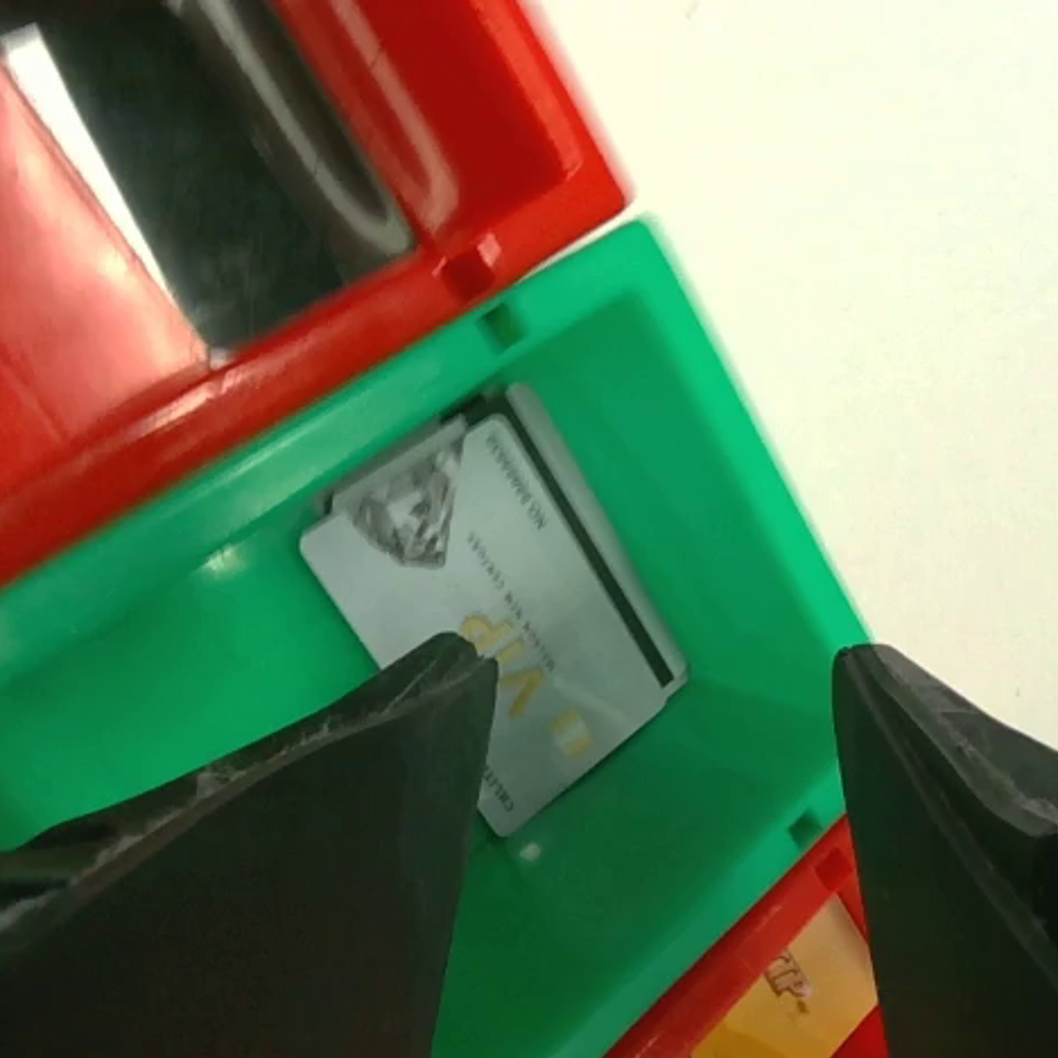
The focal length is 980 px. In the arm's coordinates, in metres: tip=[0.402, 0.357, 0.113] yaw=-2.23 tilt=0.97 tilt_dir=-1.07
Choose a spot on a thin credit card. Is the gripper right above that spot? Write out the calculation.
Thin credit card: pixel (462, 543)
Where the gripper would land: (458, 607)
Error right in the picture: about -0.002 m
Error up in the picture: about 0.016 m
Picture right, in the arm's axes = (cos(yaw), sin(yaw)) = (cos(-2.23), sin(-2.23)) = (-0.612, -0.790)
Picture up, in the arm's axes = (-sin(yaw), cos(yaw)) = (0.790, -0.612)
Move = error right * picture right + error up * picture up = -0.002 * (-0.612, -0.790) + 0.016 * (0.790, -0.612) = (0.014, -0.008) m
Goal = tip + move = (0.402, 0.357) + (0.014, -0.008) = (0.416, 0.349) m
Distance to move = sqrt(0.014^2 + (-0.008)^2) = 0.016 m
Lined up (within 0.02 m)? 0.016 < 0.02, so yes
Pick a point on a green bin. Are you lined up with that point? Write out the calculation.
Green bin: pixel (168, 643)
Where the gripper would land: (458, 607)
Error right in the picture: about -0.063 m
Error up in the picture: about -0.006 m
Picture right, in the arm's axes = (cos(yaw), sin(yaw)) = (cos(-2.23), sin(-2.23)) = (-0.612, -0.790)
Picture up, in the arm's axes = (-sin(yaw), cos(yaw)) = (0.790, -0.612)
Move = error right * picture right + error up * picture up = -0.063 * (-0.612, -0.790) + (-0.006) * (0.790, -0.612) = (0.034, 0.053) m
Goal = tip + move = (0.402, 0.357) + (0.034, 0.053) = (0.436, 0.410) m
Distance to move = sqrt(0.034^2 + 0.053^2) = 0.063 m
Lined up (within 0.02 m)? 0.063 >= 0.02, so no
